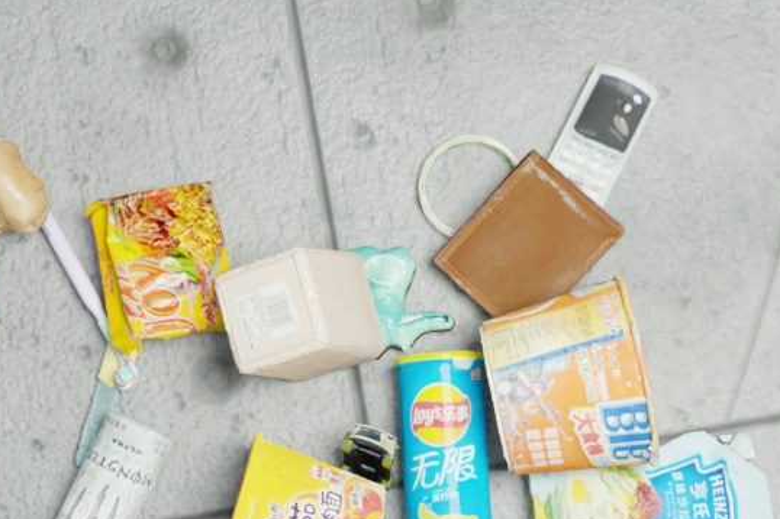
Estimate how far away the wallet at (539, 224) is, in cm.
105.6
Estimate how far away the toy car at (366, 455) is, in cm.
103.8
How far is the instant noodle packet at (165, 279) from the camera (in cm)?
105.9
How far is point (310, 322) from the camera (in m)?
0.976
